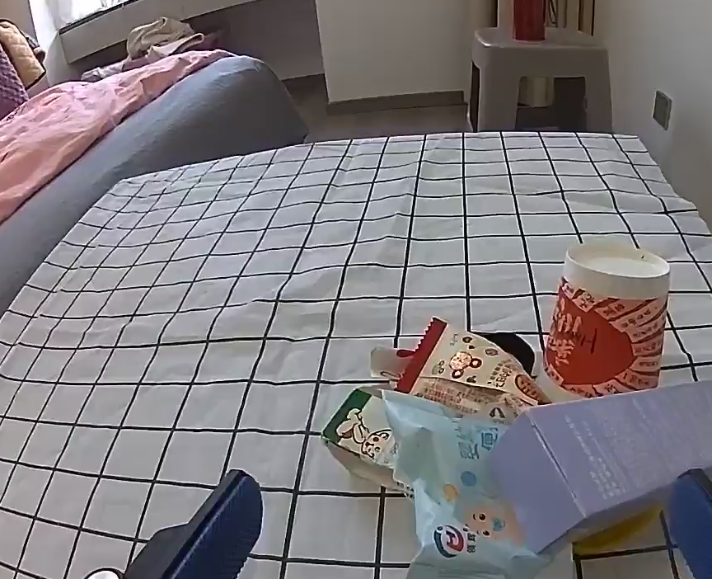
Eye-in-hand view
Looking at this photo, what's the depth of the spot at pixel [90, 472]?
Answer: 28.6 cm
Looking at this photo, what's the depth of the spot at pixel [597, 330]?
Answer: 21.2 cm
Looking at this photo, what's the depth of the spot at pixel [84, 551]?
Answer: 24.0 cm
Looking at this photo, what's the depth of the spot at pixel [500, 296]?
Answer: 34.5 cm
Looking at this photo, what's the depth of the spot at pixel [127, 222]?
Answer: 56.7 cm
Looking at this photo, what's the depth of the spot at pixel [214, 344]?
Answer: 35.8 cm
